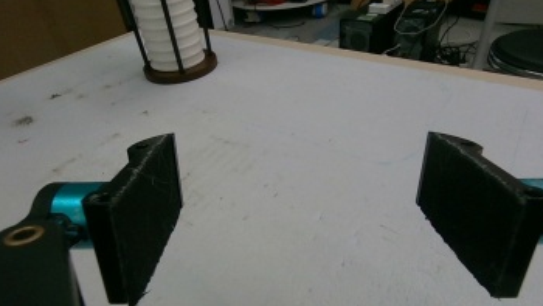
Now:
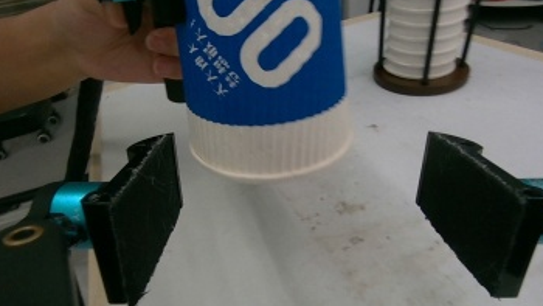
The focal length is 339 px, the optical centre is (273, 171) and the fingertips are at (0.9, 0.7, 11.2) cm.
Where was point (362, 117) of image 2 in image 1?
[137, 107]
